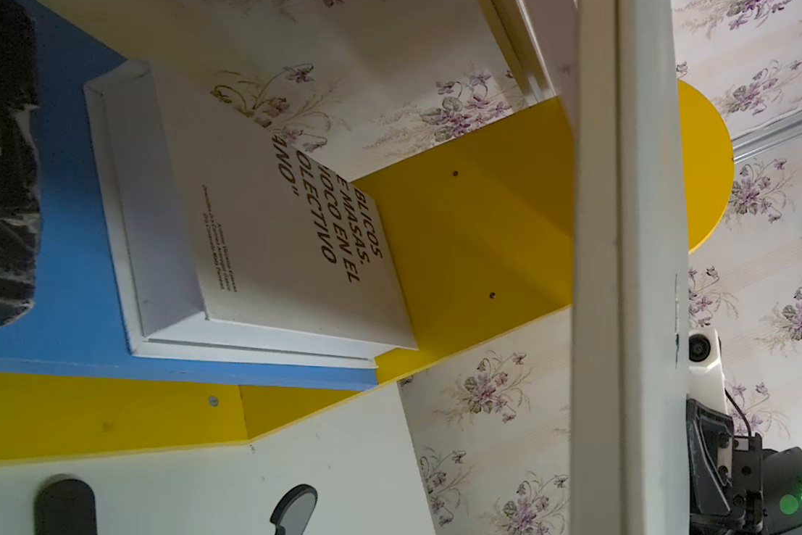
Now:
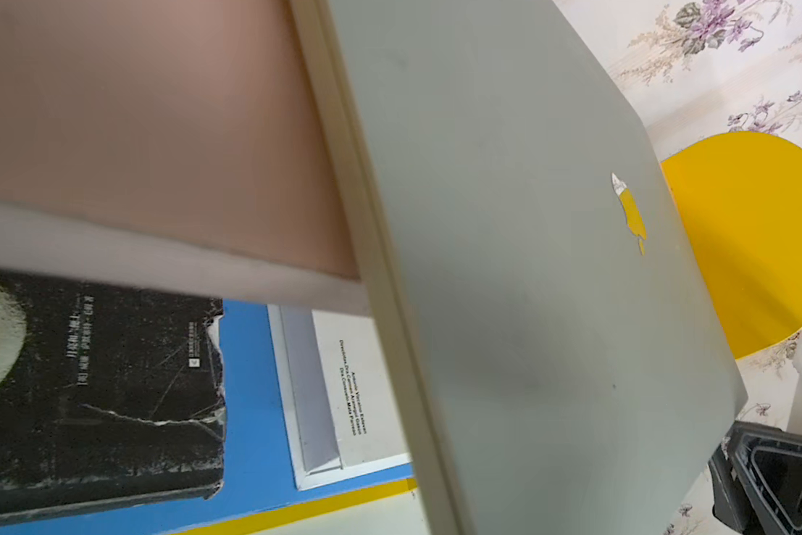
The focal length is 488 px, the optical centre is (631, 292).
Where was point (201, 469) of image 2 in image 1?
[1, 277]
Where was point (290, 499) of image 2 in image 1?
[120, 363]
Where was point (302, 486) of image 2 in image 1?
[138, 351]
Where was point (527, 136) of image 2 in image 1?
out of view
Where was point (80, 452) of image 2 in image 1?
out of view
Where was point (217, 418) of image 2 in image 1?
[27, 224]
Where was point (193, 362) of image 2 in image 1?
out of view
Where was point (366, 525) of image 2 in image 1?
[190, 475]
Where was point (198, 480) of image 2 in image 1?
out of view
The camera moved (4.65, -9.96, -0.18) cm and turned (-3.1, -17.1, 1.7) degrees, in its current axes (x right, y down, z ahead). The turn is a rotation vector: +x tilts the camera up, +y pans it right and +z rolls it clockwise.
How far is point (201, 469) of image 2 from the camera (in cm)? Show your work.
Same point in image 1: (1, 277)
Lens distortion: small, but non-square pixels can throw off triangulation
Depth by eye ~ 26.1 cm
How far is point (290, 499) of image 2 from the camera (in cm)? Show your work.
Same point in image 1: (120, 363)
Lens distortion: small, but non-square pixels can throw off triangulation
Depth by eye ~ 31.4 cm
